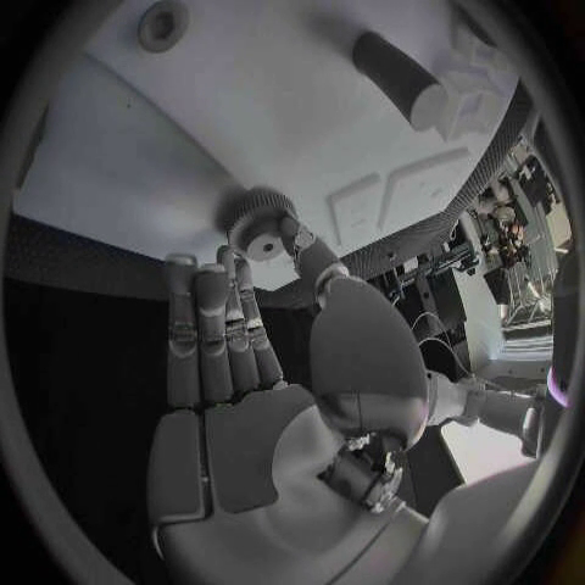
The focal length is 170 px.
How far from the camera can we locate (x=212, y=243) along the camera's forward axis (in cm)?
14.8

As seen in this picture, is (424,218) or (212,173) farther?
(424,218)

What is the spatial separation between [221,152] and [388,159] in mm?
126

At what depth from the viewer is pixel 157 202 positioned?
0.274ft

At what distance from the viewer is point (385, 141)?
0.09 metres

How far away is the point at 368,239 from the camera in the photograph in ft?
0.82

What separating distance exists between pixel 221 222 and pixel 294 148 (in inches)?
3.12

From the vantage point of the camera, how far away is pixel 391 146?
0.302 ft

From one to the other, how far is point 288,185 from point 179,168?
0.250 feet

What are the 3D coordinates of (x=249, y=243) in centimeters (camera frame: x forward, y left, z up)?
(12.5, 3.0, 3.1)

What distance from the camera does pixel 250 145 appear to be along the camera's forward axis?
69mm

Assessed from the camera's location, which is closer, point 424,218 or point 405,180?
point 405,180

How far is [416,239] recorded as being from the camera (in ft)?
1.09

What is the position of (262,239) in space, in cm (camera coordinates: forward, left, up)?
(12.7, 2.0, 3.3)

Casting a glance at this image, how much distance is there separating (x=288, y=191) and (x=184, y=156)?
0.08 metres

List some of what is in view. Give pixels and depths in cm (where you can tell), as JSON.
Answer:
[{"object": "gear", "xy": [257, 228], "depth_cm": 12.0}, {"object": "cylinder", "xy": [396, 76]}, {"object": "board", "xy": [146, 146]}]

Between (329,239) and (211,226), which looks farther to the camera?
(329,239)

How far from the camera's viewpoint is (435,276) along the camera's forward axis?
0.84 metres
